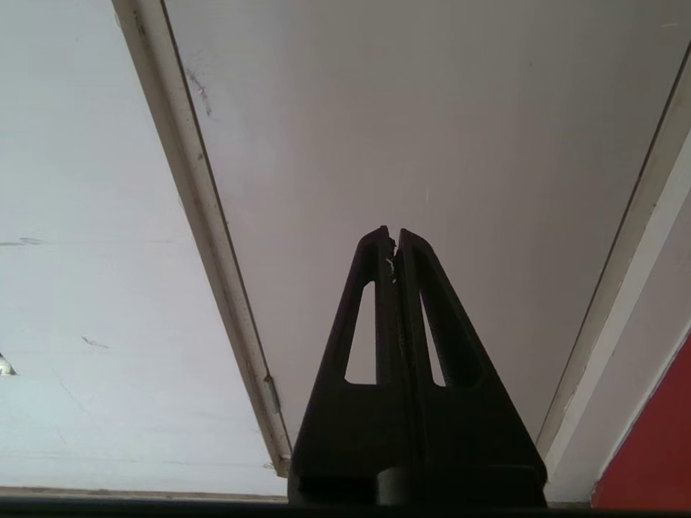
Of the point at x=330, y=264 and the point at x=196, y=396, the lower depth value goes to the point at x=330, y=264.
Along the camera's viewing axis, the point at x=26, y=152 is 53.0 centimeters out.
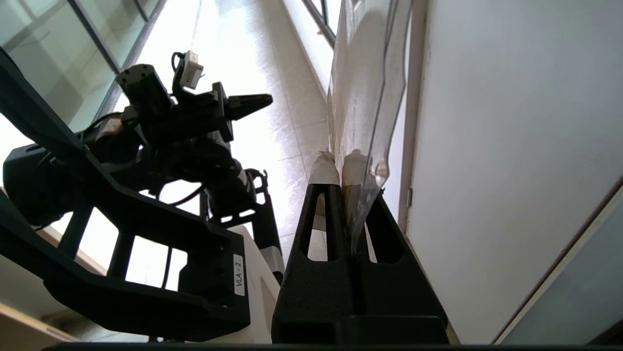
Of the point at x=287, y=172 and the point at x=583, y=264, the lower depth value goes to the point at x=583, y=264.
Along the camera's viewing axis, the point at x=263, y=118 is 259.0 centimeters out.
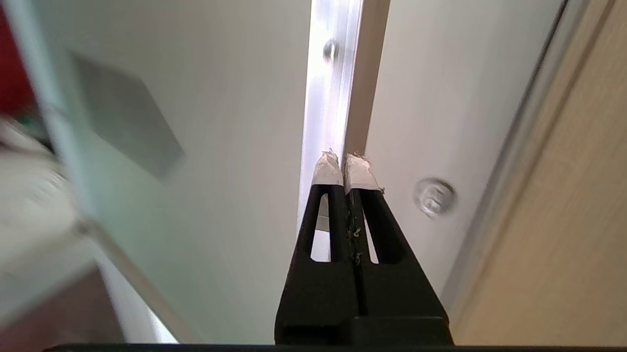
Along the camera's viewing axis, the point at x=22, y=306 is 55.0 centimeters out.
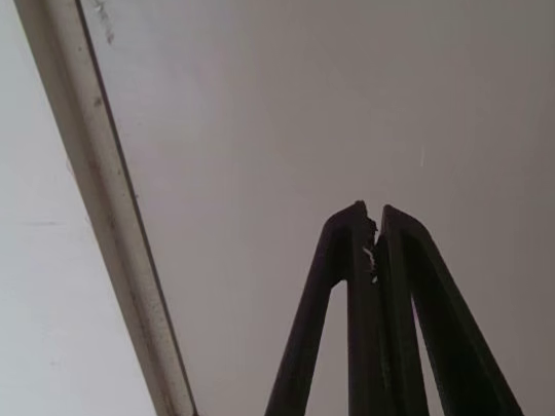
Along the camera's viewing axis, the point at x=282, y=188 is 59.7 centimeters out.
